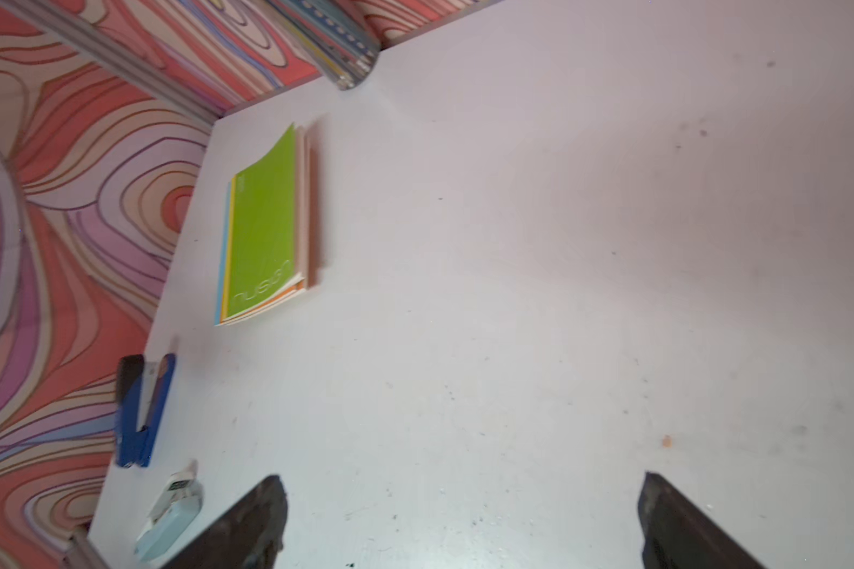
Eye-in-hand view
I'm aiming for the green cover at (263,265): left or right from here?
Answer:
Left.
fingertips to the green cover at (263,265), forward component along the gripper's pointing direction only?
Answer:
34.4 cm.
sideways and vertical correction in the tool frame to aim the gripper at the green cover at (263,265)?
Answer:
Left 25.2 cm, down 8.6 cm.
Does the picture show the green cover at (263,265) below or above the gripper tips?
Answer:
Above.
